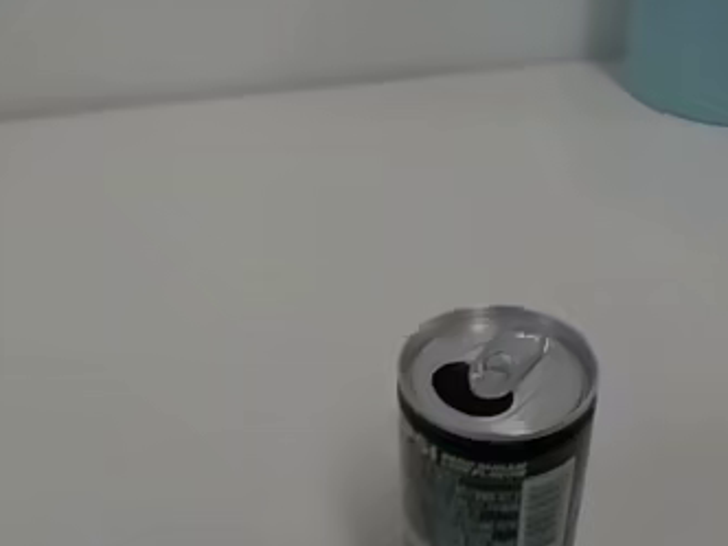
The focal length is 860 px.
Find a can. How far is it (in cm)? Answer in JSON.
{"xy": [498, 492], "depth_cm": 21.8}
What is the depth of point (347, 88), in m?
0.635
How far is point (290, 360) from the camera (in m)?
0.386
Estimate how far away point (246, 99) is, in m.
0.616
